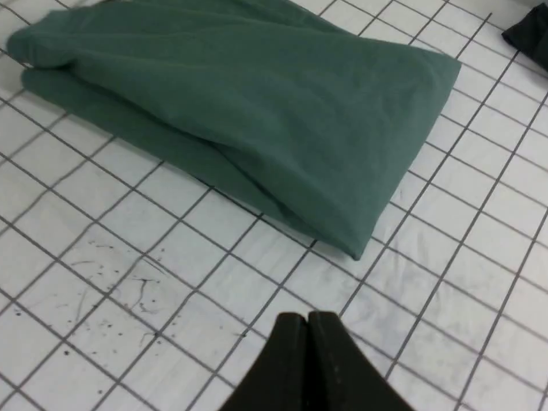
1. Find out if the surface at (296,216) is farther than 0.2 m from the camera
yep
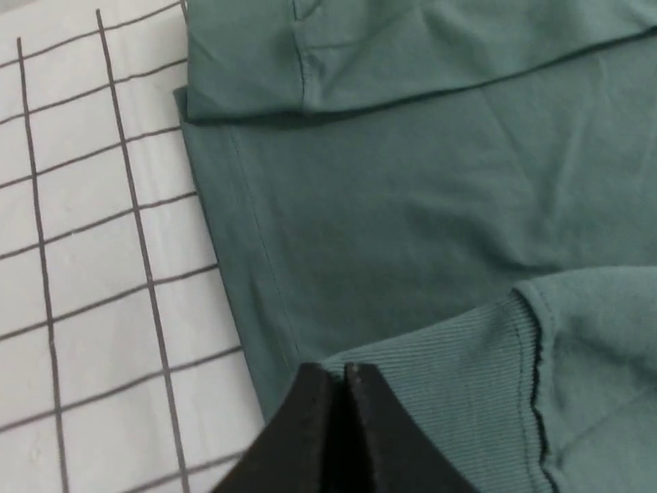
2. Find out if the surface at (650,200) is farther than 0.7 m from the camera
nope
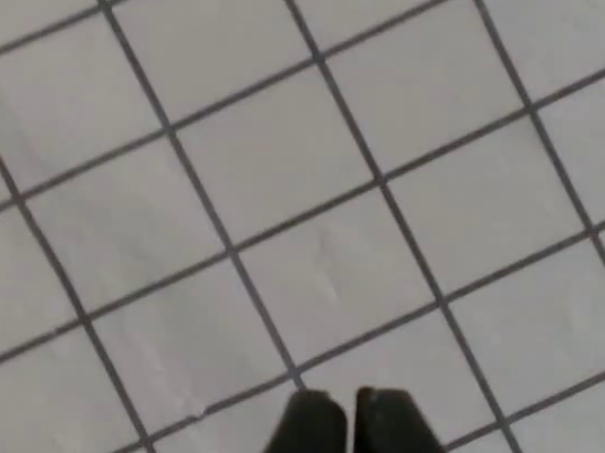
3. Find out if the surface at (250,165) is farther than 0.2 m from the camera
yep
